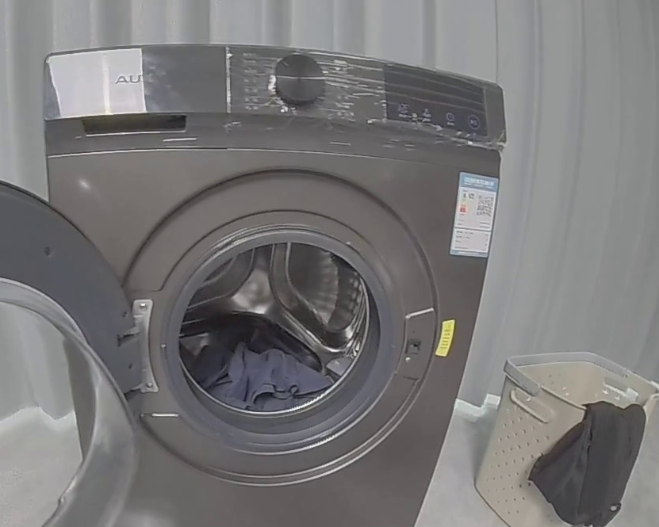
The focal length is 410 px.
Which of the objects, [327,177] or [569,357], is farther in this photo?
[569,357]

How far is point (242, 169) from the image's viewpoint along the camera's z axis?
48.1 centimetres

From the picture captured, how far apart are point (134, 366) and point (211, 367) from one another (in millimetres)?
292

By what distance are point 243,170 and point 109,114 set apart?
0.543ft

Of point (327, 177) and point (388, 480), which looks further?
point (388, 480)

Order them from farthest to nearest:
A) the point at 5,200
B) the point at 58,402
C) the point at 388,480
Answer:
the point at 388,480 > the point at 58,402 > the point at 5,200

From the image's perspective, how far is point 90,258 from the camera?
1.193 ft

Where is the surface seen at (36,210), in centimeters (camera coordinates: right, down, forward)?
(-24.8, -5.9, 30.2)

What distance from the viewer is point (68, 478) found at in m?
0.336

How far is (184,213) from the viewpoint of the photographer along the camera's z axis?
477 mm

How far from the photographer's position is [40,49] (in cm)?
82.5

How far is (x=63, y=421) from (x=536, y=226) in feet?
4.837

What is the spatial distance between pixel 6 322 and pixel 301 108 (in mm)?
388

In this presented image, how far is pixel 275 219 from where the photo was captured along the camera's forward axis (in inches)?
20.33

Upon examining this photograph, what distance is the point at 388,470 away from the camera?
2.090 ft

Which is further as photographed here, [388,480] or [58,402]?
[388,480]

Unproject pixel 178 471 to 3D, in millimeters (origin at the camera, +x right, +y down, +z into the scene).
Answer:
(-214, 306, 524)

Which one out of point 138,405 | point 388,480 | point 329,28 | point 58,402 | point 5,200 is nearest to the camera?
point 5,200

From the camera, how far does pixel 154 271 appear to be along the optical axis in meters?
0.478

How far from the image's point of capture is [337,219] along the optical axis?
54.0 cm

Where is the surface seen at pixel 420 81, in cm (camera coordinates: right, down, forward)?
(12.2, -23.2, 53.4)

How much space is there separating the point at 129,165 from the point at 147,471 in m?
0.436

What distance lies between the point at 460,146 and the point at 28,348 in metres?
0.562
